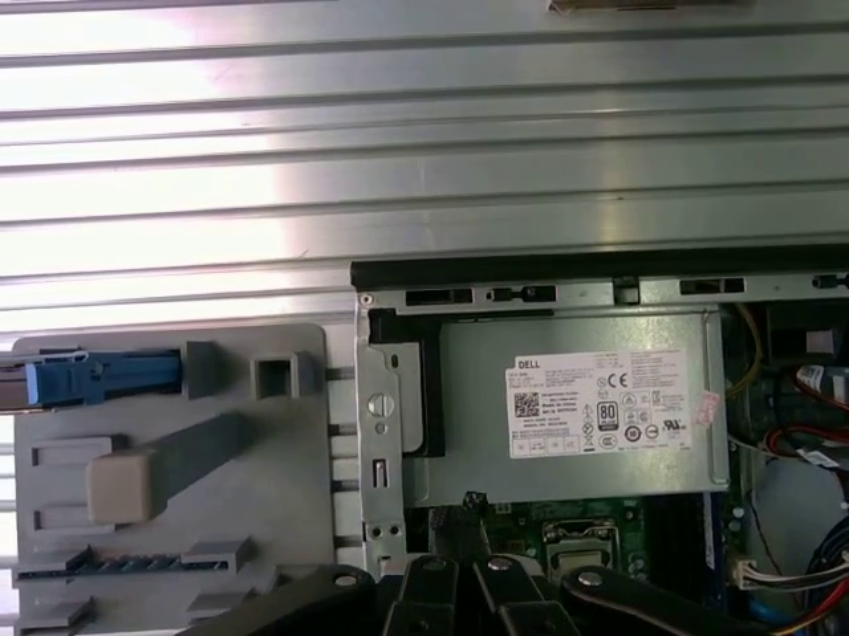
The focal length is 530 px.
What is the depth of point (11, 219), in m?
0.373
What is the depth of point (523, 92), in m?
0.382
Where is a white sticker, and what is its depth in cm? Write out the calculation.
Position in the image: (617, 400)
Endpoints: (507, 408), (688, 397)
Span in pixels = √((688 - 507)² + (408 - 397)²) = 181 px
Real span ≈ 7.7 cm
Depth = focal length · real span / span in pixels = 530 · 7.7 / 181 = 22.5 cm
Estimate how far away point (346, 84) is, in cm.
37.9
